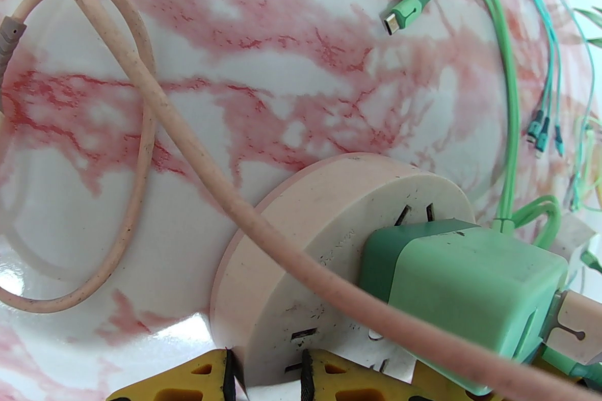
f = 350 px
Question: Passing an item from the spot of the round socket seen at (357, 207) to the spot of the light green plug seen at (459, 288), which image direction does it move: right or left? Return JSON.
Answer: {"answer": "right"}

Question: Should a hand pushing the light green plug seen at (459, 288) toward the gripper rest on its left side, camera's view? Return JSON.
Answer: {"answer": "no"}

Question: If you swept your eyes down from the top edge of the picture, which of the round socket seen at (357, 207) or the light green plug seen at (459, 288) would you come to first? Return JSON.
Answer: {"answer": "the round socket"}

